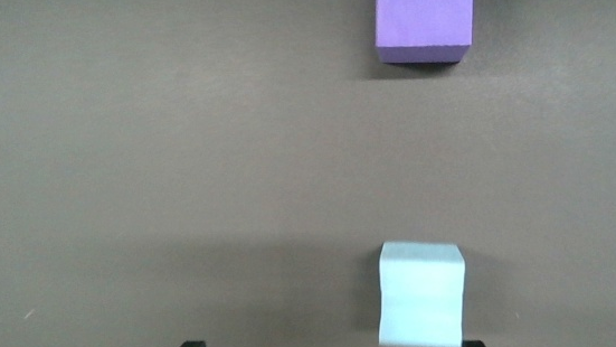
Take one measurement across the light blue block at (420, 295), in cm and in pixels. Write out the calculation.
Actual span ≈ 5.6 cm
Edges: (381, 294), (462, 297)
Apparent span = √((462 − 381)² + (297 − 294)²) = 81 px
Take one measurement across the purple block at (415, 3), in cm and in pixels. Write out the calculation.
Actual span ≈ 6.0 cm
Edges: (377, 3), (472, 3)
Apparent span = 472 − 377 = 95 px
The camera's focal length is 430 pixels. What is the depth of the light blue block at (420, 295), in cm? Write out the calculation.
Distance from the camera = focal length × actual span / apparent span = 430 × 5.6 / 81 = 29.7 cm
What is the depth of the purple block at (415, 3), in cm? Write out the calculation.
Distance from the camera = focal length × actual span / apparent span = 430 × 6.0 / 95 = 27.2 cm
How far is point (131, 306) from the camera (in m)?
0.399
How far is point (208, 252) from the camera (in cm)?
38.2
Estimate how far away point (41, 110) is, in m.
0.384
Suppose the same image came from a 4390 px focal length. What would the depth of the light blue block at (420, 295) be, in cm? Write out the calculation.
Distance from the camera = focal length × actual span / apparent span = 4390 × 5.6 / 81 = 303.5 cm
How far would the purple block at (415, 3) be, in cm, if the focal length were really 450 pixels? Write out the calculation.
Distance from the camera = focal length × actual span / apparent span = 450 × 6.0 / 95 = 28.4 cm
